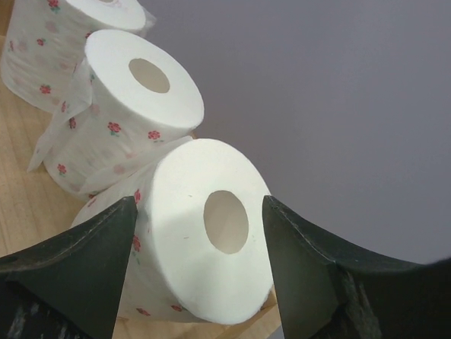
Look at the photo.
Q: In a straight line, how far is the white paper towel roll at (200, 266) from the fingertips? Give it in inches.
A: 1.4 in
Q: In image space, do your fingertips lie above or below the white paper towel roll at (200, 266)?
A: above
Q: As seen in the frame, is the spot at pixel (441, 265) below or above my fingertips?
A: below
